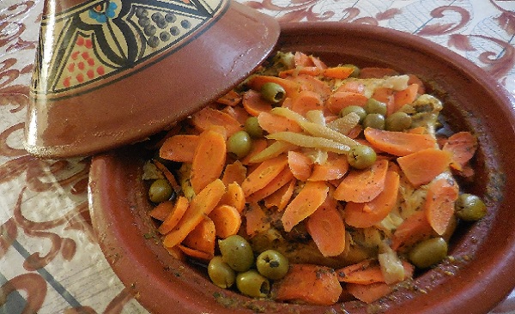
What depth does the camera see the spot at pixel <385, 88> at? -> approx. 45.4 centimetres
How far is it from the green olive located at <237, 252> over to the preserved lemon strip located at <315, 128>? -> approx. 9.9 centimetres
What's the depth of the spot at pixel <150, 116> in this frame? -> approx. 40.4 centimetres
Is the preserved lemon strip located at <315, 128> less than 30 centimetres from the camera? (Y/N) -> N
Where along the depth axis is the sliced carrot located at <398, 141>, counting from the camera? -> approx. 41.2 centimetres
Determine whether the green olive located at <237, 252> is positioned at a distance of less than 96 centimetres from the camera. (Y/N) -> Y
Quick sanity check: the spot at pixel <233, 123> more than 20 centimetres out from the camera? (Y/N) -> Y
